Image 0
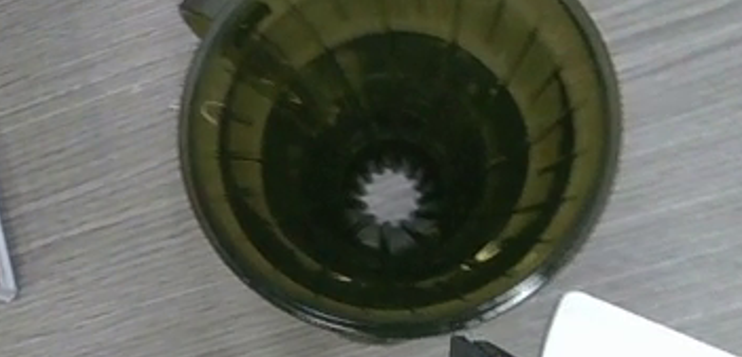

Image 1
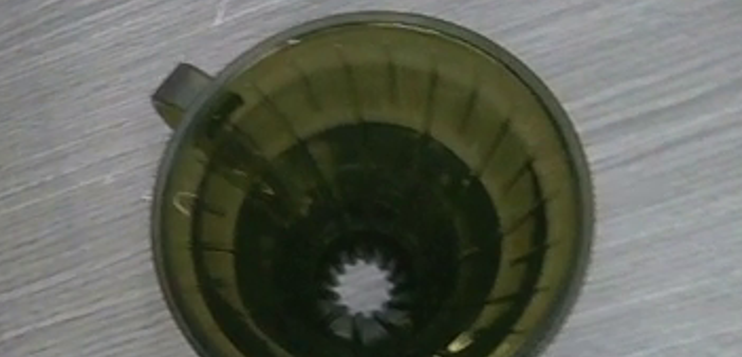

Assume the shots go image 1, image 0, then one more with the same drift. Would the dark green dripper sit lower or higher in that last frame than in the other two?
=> higher
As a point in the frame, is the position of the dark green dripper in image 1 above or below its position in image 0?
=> below
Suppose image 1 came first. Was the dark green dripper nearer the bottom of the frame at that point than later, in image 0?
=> yes
